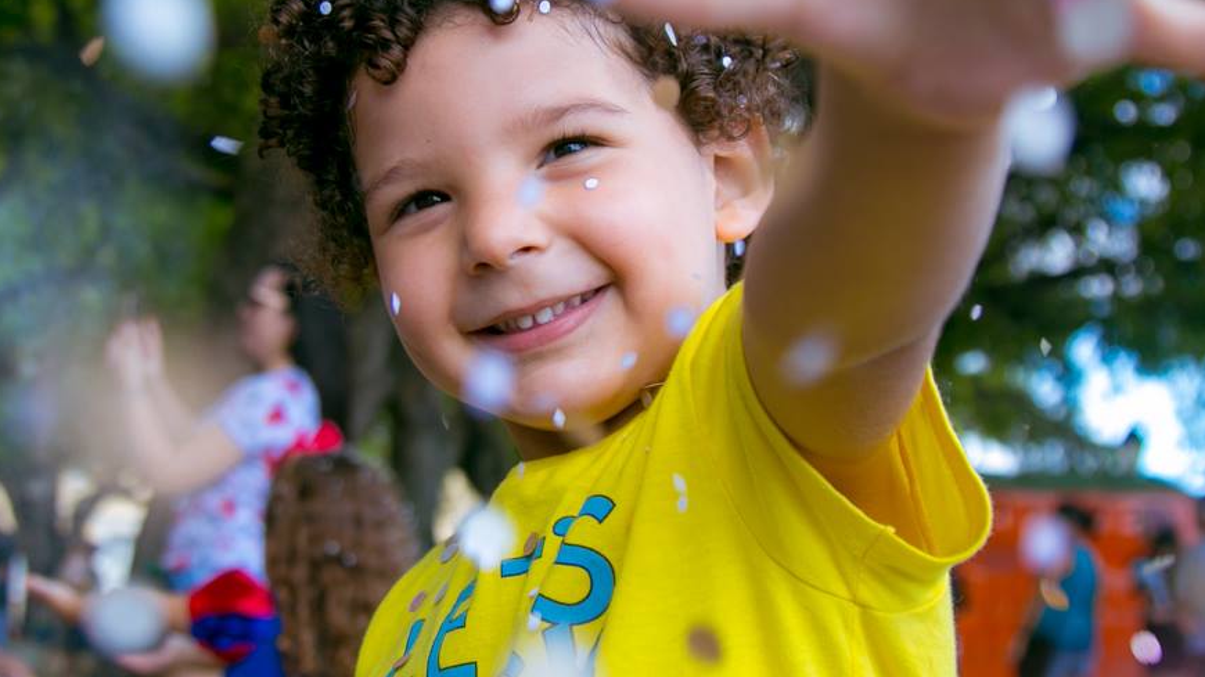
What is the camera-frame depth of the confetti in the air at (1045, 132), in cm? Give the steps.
Edge pixels: (1040, 89), (1040, 176)
Physical size across the line of sight ≈ 5.2 cm
Size in the image = 176 - 89 = 87 px
Focal length ≈ 1870 px
Distance = focal length * physical size / size in the image = 1870 * 5.2 / 87 = 111.8 cm
